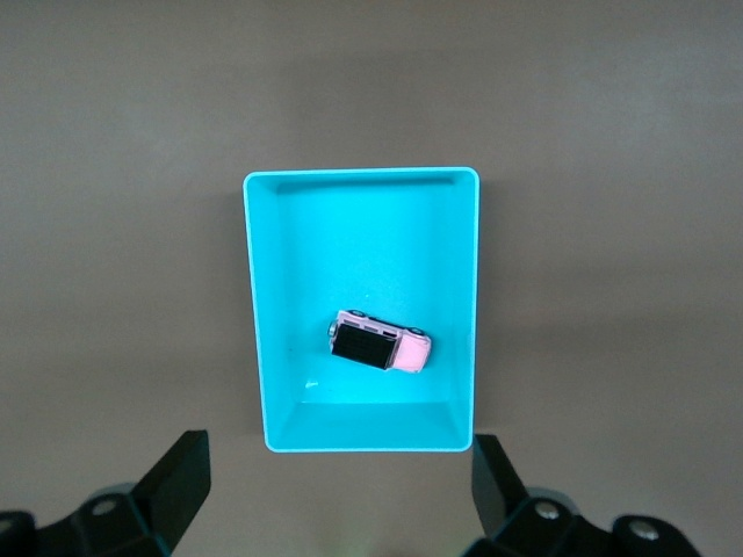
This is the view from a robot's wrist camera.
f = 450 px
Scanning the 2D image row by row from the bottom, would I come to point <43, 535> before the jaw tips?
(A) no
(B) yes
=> B
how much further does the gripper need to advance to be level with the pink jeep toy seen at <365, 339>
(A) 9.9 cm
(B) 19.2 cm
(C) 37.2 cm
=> C
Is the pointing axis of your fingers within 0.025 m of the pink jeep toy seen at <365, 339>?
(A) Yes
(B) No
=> B
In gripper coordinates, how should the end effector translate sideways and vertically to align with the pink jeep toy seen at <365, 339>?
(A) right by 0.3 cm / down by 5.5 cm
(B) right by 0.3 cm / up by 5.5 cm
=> A
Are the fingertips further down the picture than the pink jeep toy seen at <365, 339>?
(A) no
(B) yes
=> B
